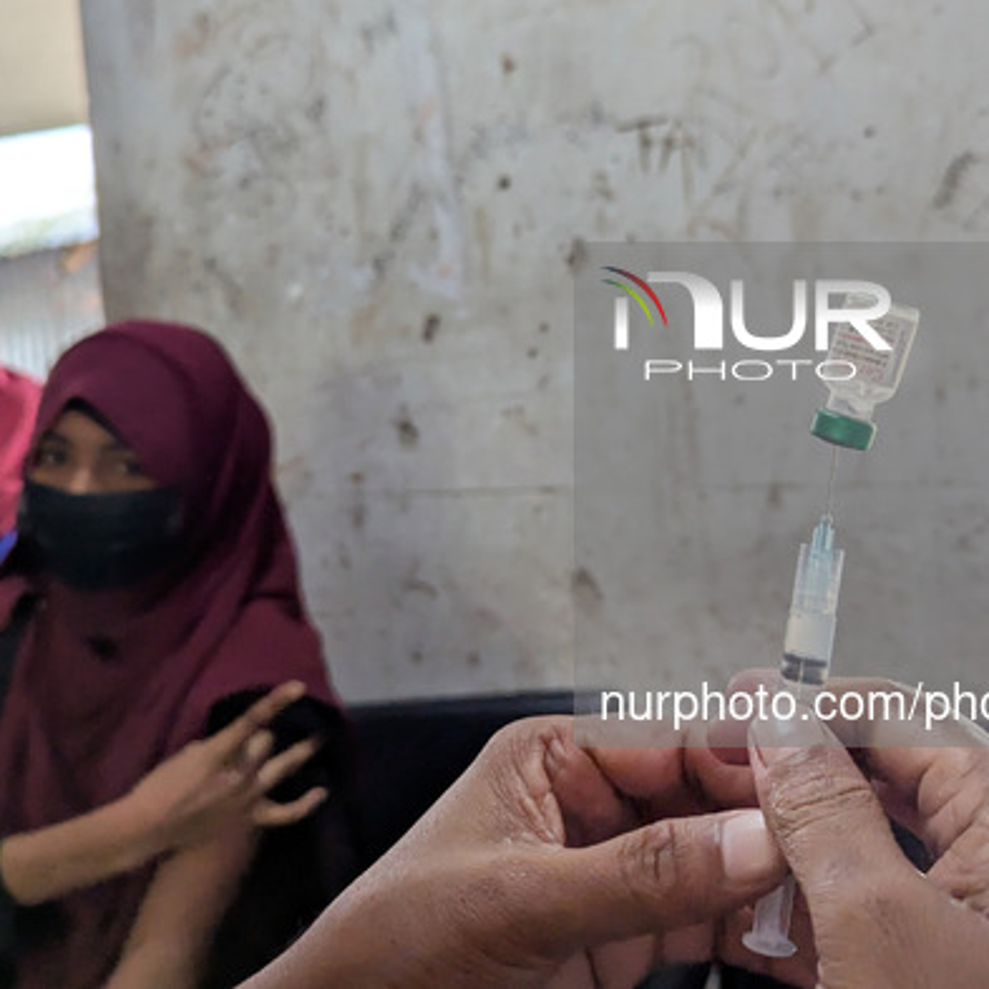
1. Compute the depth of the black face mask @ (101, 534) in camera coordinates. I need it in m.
Roughly 1.50 meters
